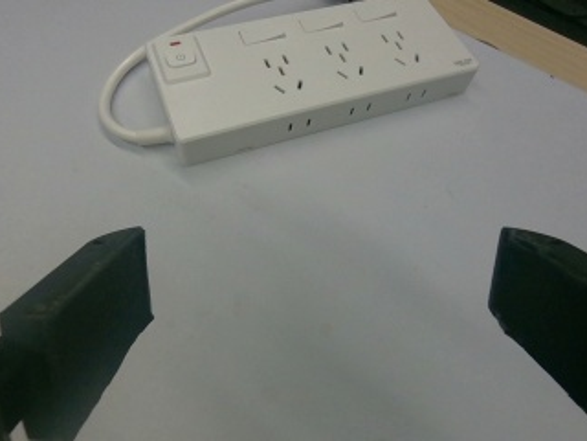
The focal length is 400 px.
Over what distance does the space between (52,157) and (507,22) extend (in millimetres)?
400

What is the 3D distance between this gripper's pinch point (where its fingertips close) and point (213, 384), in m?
0.115

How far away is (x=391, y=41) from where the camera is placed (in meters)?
0.278

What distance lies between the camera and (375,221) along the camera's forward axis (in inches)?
9.48

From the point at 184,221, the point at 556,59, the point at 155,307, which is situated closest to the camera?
the point at 155,307

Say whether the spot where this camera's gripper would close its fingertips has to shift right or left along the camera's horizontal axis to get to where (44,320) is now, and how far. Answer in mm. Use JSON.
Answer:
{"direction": "left", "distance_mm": 44}

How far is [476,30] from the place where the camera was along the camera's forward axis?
1.199 feet

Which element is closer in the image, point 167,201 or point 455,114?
point 167,201

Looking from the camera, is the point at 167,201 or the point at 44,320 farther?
the point at 167,201

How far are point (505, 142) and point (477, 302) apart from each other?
0.402ft

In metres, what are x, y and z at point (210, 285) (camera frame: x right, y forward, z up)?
(-0.045, 0.212, -0.035)

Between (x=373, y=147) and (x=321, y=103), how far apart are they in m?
0.047

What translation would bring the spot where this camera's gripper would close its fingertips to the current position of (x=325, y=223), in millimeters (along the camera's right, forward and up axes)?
(13, 124, 5)

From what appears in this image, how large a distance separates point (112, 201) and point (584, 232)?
0.289 m

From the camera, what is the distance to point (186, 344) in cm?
19.7

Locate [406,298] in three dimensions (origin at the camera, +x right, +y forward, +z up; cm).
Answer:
(6.2, 22.1, -4.3)

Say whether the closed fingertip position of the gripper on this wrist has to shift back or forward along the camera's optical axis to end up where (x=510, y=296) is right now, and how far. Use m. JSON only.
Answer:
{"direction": "back", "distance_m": 0.024}

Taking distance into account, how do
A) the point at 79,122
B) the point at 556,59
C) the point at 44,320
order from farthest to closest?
1. the point at 556,59
2. the point at 79,122
3. the point at 44,320

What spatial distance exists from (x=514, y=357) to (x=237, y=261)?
0.156 m

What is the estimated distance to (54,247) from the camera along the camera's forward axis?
21.2 cm

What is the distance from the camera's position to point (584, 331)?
0.236ft

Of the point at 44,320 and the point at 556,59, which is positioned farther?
the point at 556,59

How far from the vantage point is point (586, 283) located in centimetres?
7.1

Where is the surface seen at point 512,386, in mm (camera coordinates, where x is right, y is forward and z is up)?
(112, 207, -85)

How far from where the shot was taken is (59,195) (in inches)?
8.88

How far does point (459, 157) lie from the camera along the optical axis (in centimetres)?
27.0

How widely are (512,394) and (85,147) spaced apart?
277 mm
